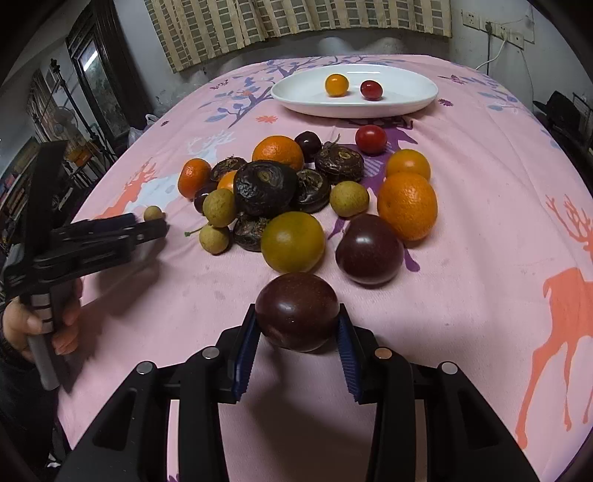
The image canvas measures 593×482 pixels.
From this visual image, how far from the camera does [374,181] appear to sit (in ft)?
0.592

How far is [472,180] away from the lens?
6.09 inches

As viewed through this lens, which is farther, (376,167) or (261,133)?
(261,133)

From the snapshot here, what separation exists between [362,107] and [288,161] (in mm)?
117

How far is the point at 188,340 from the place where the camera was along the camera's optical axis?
0.135 meters

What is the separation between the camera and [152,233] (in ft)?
0.590

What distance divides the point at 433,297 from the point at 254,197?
0.421 ft

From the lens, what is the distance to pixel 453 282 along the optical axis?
0.388 feet

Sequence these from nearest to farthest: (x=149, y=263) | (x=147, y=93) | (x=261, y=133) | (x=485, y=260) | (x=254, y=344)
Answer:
1. (x=254, y=344)
2. (x=485, y=260)
3. (x=149, y=263)
4. (x=261, y=133)
5. (x=147, y=93)

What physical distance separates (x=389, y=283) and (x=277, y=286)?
0.071m

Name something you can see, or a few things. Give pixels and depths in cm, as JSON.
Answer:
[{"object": "small orange fruit", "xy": [336, 84], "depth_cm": 27.0}, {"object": "red cherry tomato", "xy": [371, 90], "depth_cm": 24.5}, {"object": "dark purple plum", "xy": [297, 310], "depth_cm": 9.5}, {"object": "yellow-green fruit", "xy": [293, 242], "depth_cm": 12.7}, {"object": "white oval plate", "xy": [408, 95], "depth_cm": 26.3}]

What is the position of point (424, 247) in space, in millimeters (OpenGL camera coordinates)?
(85, 3, -137)

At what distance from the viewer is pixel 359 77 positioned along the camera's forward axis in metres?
0.324

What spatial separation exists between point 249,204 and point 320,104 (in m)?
0.160

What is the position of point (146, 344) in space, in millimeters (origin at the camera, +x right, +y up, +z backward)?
(-117, -71, -138)

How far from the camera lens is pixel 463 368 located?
8.9cm

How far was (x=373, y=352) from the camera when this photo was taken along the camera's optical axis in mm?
75

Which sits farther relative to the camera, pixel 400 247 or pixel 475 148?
pixel 475 148
